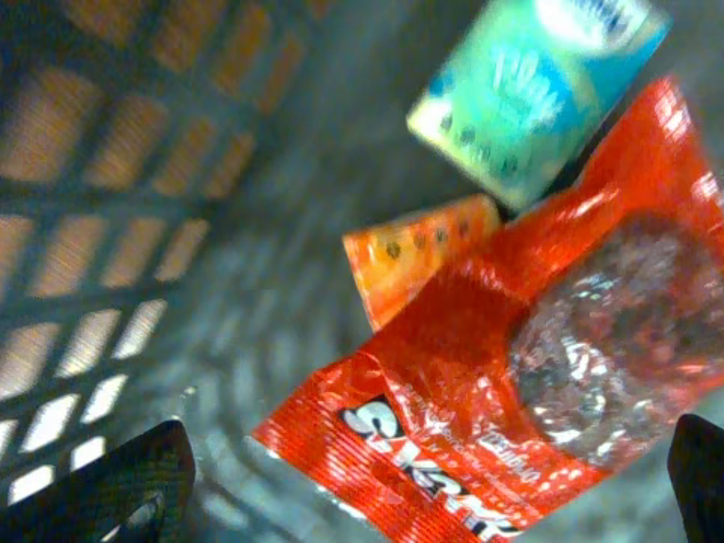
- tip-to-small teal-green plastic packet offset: Right by 3 cm; up by 6 cm; forward by 10 cm
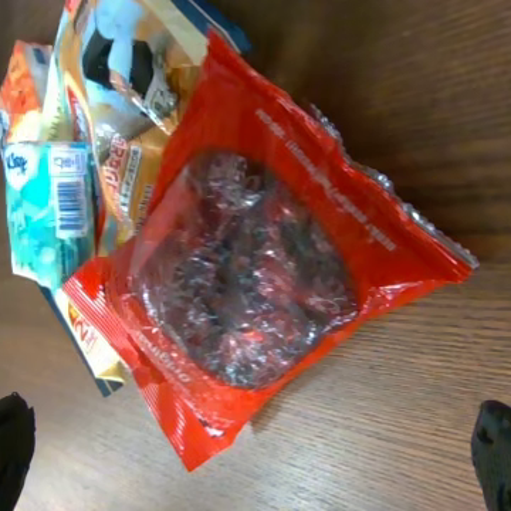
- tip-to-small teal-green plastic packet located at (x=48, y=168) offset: Left by 10 cm; up by 2 cm; forward by 15 cm
